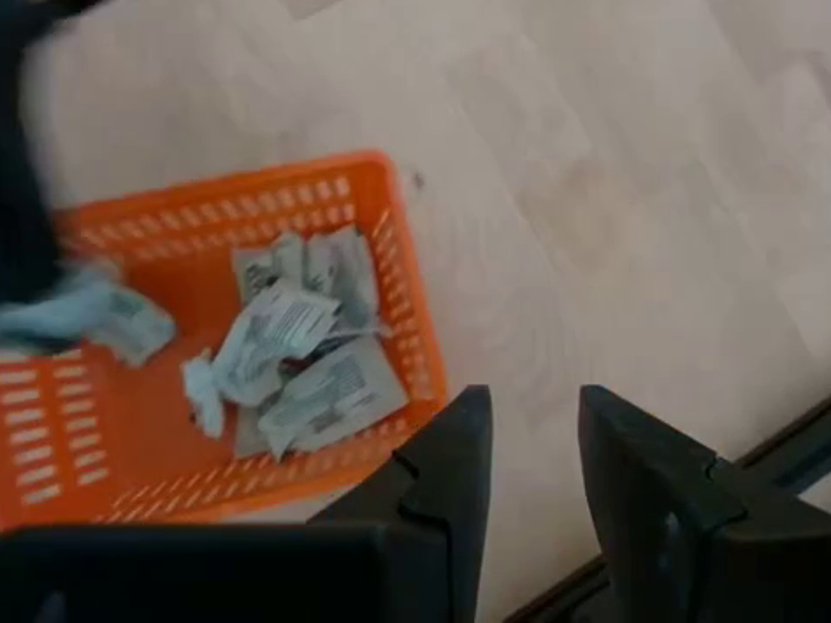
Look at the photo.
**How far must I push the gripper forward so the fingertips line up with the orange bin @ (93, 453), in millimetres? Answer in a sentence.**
The approach-axis offset between the TCP and the orange bin @ (93, 453) is 96 millimetres.

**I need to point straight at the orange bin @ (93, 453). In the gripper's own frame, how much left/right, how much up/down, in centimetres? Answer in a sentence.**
The alignment correction needed for the orange bin @ (93, 453) in gripper coordinates is 16.5 centimetres to the left and 7.8 centimetres down.

